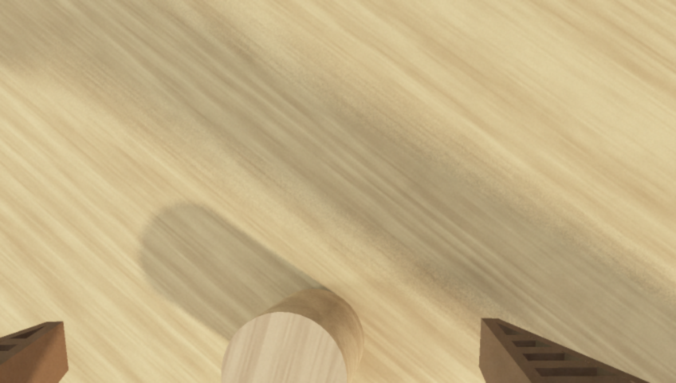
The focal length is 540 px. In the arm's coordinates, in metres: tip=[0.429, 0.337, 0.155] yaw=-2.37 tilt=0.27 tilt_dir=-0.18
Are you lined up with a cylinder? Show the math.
Cylinder: pixel (297, 342)
Going straight down, the gripper lands at: (344, 278)
Error right in the image ≈ -0.009 m
Error up in the image ≈ -0.016 m
Image right, in the arm's axes = (cos(yaw), sin(yaw)) = (cos(-2.37), sin(-2.37)) = (-0.717, -0.697)
Image up, in the arm's axes = (-sin(yaw), cos(yaw)) = (0.697, -0.717)
Move = error right × image right + error up × image up = -0.009 × (-0.717, -0.697) + (-0.016) × (0.697, -0.717) = (-0.005, 0.018) m
Goal = tip + move = (0.429, 0.337) + (-0.005, 0.018) = (0.424, 0.355) m
Length of the move = √((-0.005)² + 0.018²) = 0.019 m
Lined up (within 0.02 m)? 0.019 < 0.02, so yes
